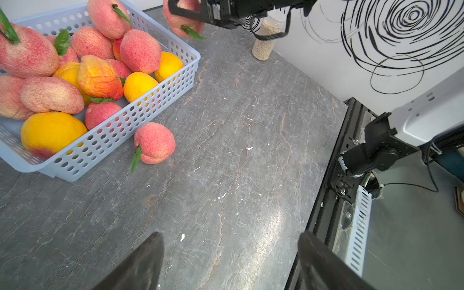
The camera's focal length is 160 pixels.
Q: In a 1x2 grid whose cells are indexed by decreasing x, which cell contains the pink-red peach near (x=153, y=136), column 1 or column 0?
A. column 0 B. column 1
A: B
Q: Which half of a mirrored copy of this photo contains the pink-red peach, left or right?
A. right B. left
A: A
